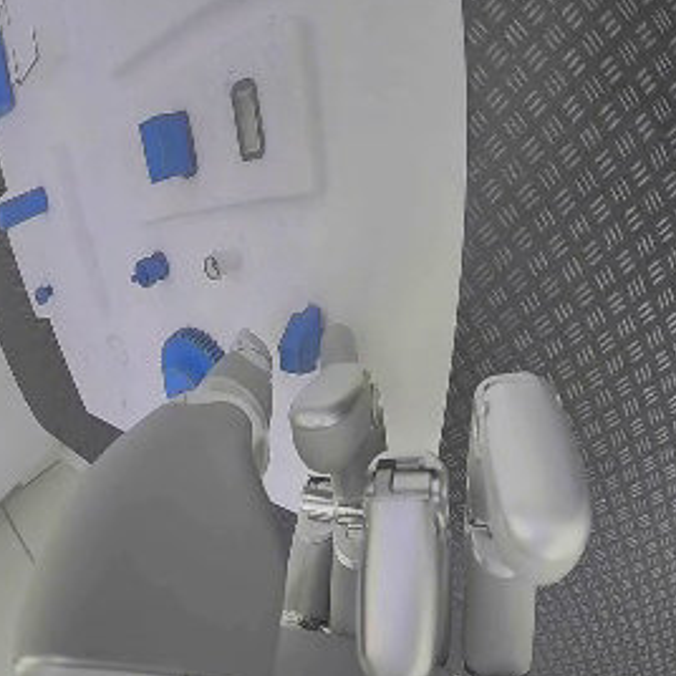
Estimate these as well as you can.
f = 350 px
farther from viewpoint the point at (422, 346) vs the point at (39, 477): the point at (39, 477)
depth reading for the point at (536, 245): 0.113 meters
distance the point at (349, 69) to the point at (422, 346): 0.088 meters
the point at (349, 69) distance from viewpoint: 0.111 meters
